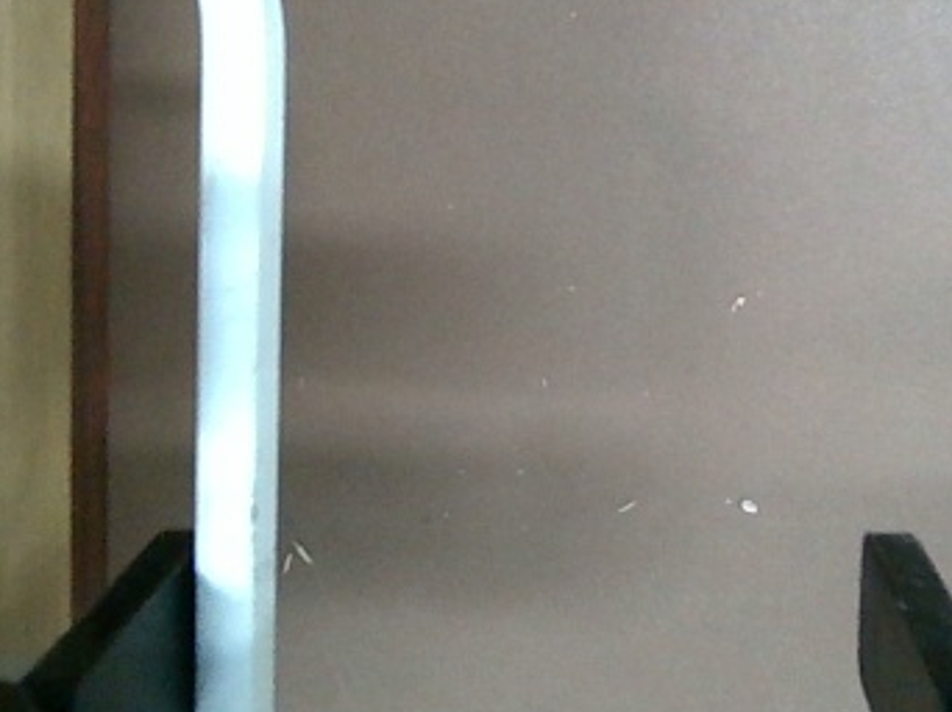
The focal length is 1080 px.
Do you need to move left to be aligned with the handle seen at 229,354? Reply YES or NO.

YES

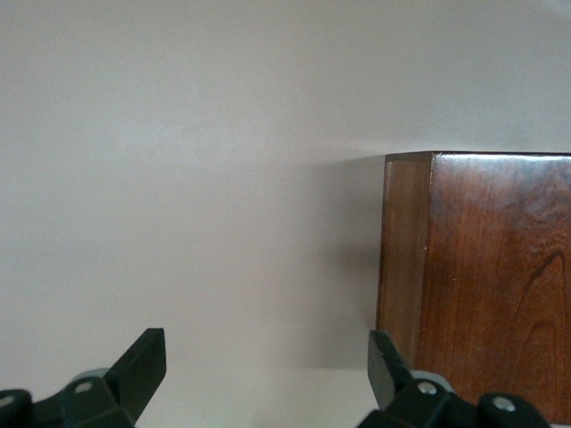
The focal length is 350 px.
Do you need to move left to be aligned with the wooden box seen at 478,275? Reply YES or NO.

NO

